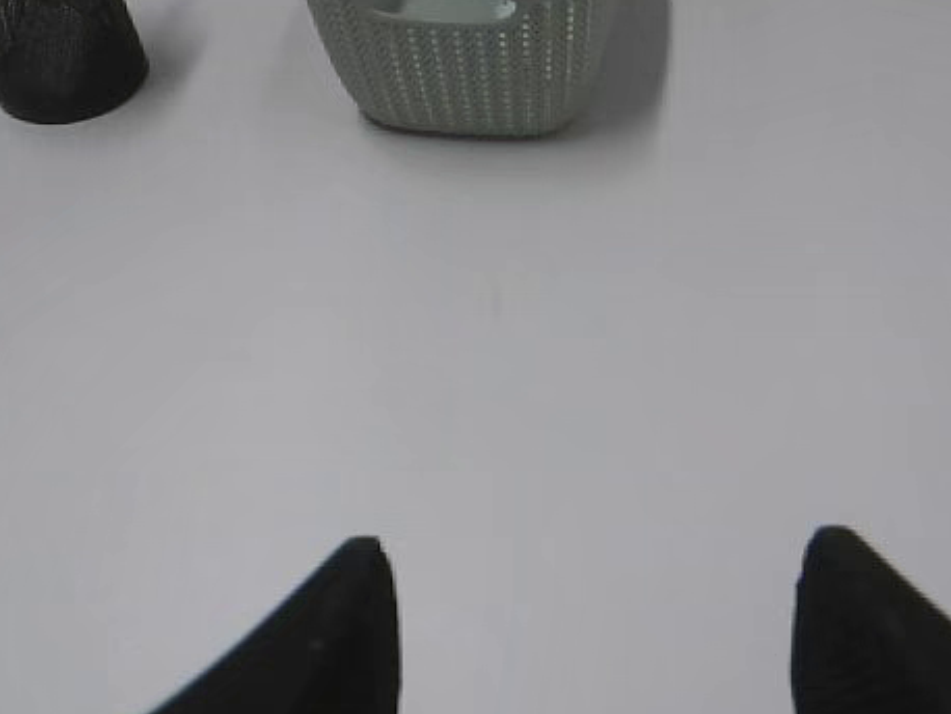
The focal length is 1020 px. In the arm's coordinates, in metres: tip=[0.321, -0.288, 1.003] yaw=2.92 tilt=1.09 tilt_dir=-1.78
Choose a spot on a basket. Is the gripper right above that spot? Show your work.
Basket: pixel (464, 46)
Spot straight below the gripper: below the image
Gap right in the image ≈ -0.058 m
Gap up in the image ≈ 0.360 m
Image right, in the arm's axes = (cos(yaw), sin(yaw)) = (cos(2.92), sin(2.92)) = (-0.976, 0.220)
Image up, in the arm's axes = (-sin(yaw), cos(yaw)) = (-0.220, -0.976)
Move = gap right × image right + gap up × image up = -0.058 × (-0.976, 0.220) + 0.360 × (-0.220, -0.976) = (-0.023, -0.364) m
Goal = tip + move = (0.321, -0.288) + (-0.023, -0.364) = (0.298, -0.652) m
Distance to move = √((-0.023)² + (-0.364)²) = 0.365 m
Lined up (within 0.02 m)? 0.365 ≥ 0.02, so no
